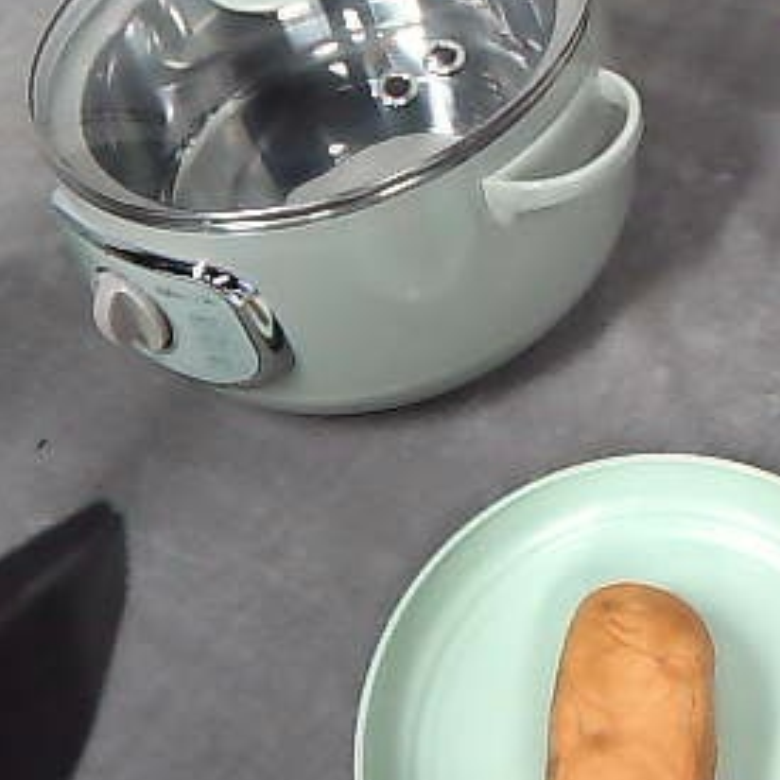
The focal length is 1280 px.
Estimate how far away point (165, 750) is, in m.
0.473
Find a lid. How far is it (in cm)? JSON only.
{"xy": [338, 21], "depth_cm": 60.2}
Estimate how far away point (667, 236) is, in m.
0.594
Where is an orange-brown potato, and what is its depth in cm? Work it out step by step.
Position in the image: (631, 775)
Edge pixels: (551, 728), (713, 728)
Apparent span = 713 - 551 = 162 px
Real span ≈ 4.9 cm
Depth = focal length * real span / apparent span = 1280 * 4.9 / 162 = 38.7 cm
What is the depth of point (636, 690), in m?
0.396
